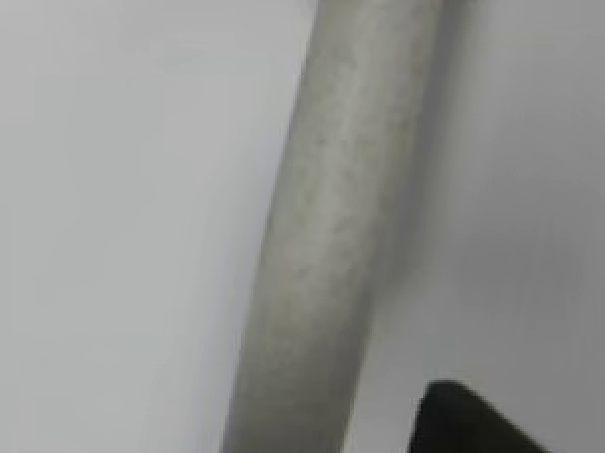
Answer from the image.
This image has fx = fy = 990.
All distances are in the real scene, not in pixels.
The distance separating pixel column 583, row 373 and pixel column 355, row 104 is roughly 0.20 m.
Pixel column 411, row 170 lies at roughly 0.29 m from the camera.
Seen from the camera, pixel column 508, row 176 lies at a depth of 0.29 m.
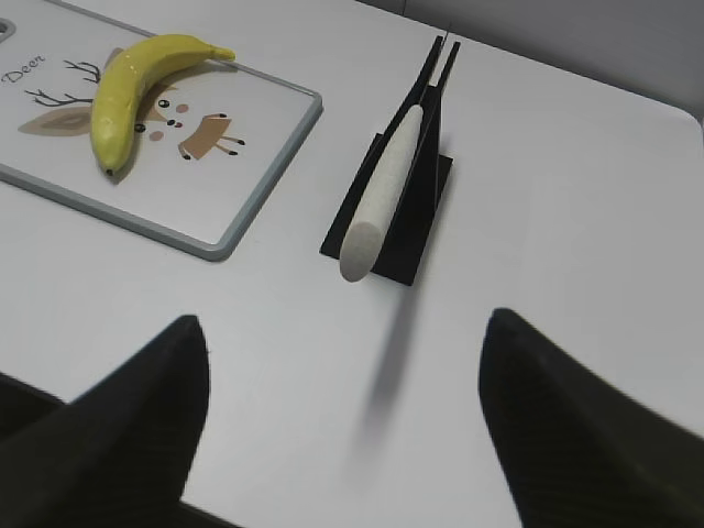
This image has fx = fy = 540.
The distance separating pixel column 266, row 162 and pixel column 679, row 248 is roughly 0.38 m.
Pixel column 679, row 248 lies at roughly 0.49 m from the camera.
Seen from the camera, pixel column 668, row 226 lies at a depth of 0.50 m.
